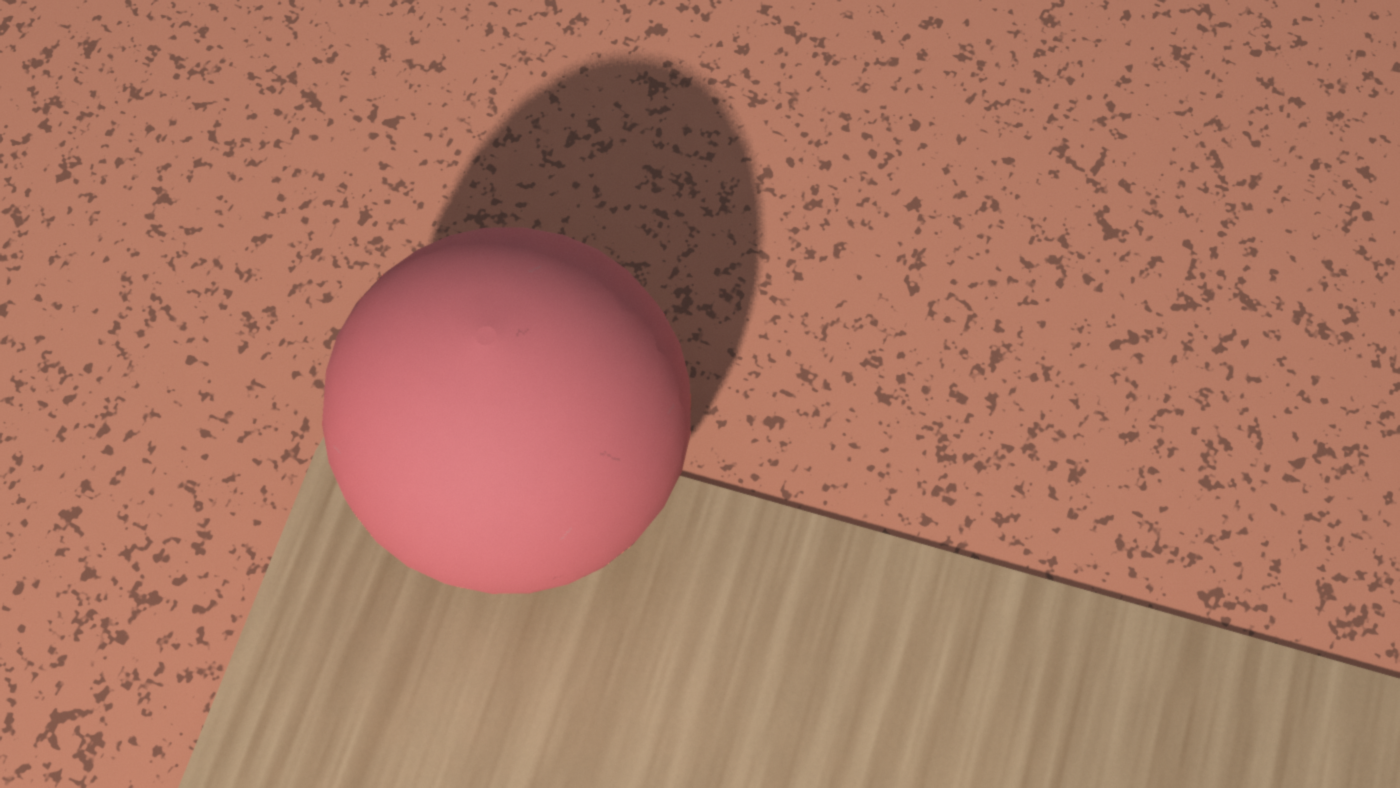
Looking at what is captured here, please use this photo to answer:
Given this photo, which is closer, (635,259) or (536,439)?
(536,439)

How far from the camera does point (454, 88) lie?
1.112ft

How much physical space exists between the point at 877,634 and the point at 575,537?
0.060m

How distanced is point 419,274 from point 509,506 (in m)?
0.037

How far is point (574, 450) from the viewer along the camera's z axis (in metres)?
0.257

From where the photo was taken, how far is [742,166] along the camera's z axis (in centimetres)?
33.2

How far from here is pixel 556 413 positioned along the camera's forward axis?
0.256m

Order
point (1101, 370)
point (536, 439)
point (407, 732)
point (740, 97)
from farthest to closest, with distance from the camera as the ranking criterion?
1. point (740, 97)
2. point (1101, 370)
3. point (407, 732)
4. point (536, 439)

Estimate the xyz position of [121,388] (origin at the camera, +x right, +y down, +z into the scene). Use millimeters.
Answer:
(-101, -1, 317)

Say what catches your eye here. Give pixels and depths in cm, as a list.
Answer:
- ball (506, 410): 25.4 cm

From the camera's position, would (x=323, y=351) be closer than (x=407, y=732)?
No

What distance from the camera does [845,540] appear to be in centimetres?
30.3

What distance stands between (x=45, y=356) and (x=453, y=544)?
0.334 feet

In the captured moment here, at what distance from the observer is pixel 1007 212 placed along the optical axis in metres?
0.327

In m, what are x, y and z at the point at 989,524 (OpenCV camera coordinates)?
(0.049, 0.022, 0.305)

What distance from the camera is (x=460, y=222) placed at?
32.8 centimetres

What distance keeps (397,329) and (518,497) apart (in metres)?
0.030

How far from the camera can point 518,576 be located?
0.880ft
